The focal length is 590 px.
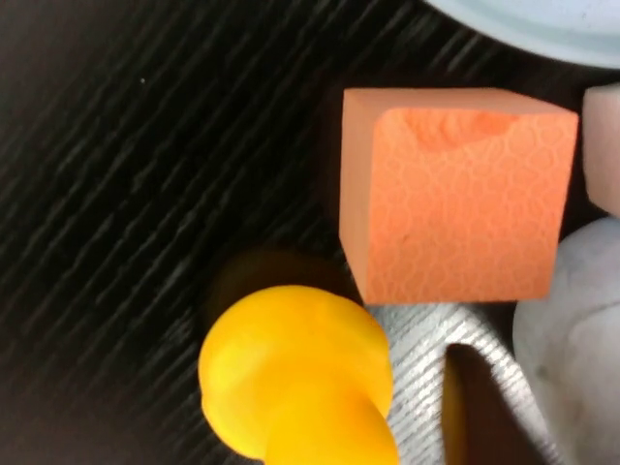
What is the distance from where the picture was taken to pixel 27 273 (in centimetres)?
15.3

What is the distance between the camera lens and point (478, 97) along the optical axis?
129mm

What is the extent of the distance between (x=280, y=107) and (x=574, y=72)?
74mm

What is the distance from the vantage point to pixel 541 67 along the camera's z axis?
0.486ft

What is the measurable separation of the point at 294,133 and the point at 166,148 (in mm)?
32

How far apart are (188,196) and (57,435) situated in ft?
0.255

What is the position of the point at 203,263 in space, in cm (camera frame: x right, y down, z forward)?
(-2.8, 0.6, 15.4)

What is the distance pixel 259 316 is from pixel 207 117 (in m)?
0.049

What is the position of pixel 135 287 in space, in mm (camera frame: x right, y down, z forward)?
(-46, 13, 154)

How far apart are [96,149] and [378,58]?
72mm

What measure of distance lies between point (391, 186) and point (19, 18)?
0.092m

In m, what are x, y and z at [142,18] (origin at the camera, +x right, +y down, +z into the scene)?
(-0.039, -0.051, 0.138)

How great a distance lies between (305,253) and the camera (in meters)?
0.155

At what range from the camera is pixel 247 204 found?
15.0 centimetres

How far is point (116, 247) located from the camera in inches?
5.92

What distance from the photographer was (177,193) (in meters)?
0.148

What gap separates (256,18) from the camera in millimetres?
137

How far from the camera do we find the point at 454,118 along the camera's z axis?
111 millimetres
